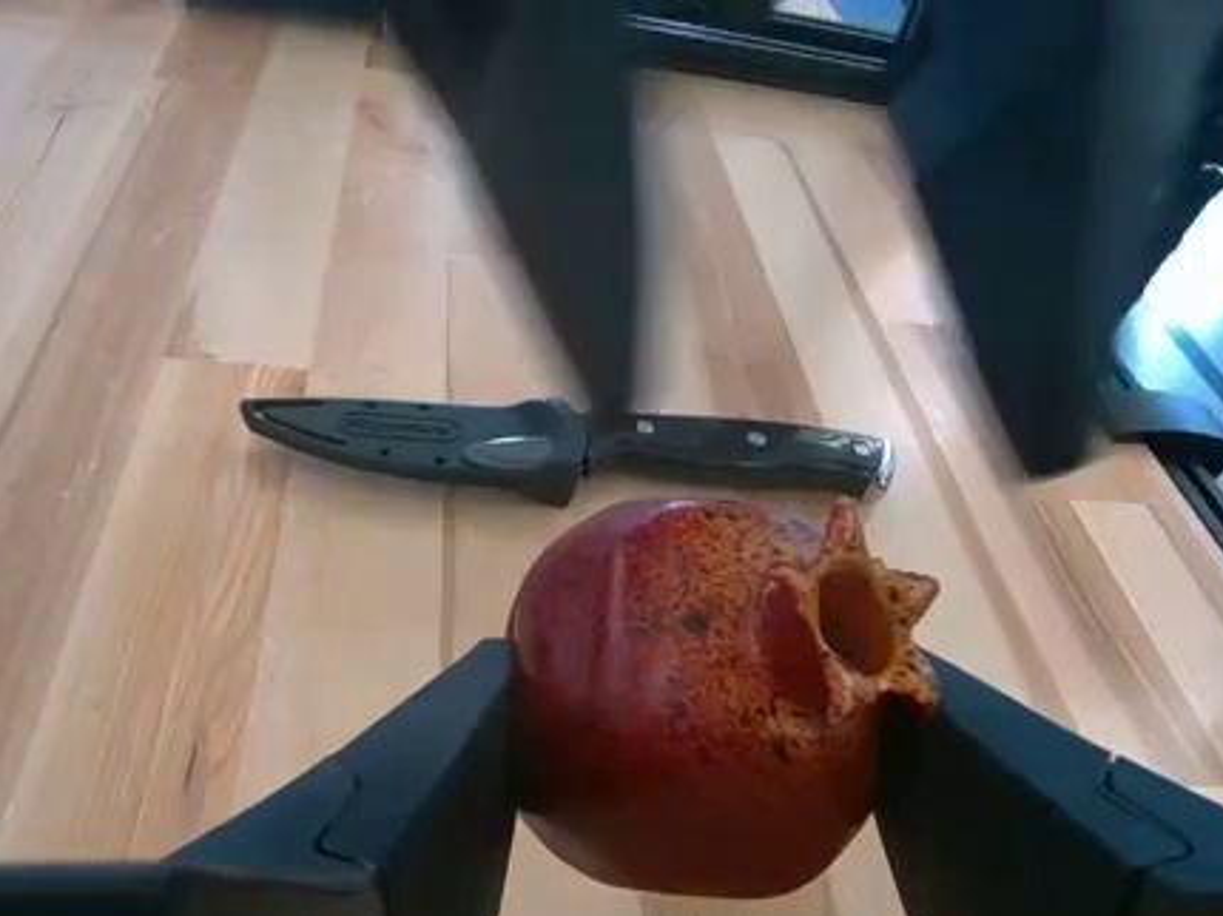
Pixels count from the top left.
Would the red pomegranate make it through a 93 mm-wide passage? True or false?

true

I need to know which is nearer the camera, the red pomegranate or the black-handled knife.

the red pomegranate

Report the depth value at the crown.

around 92 mm

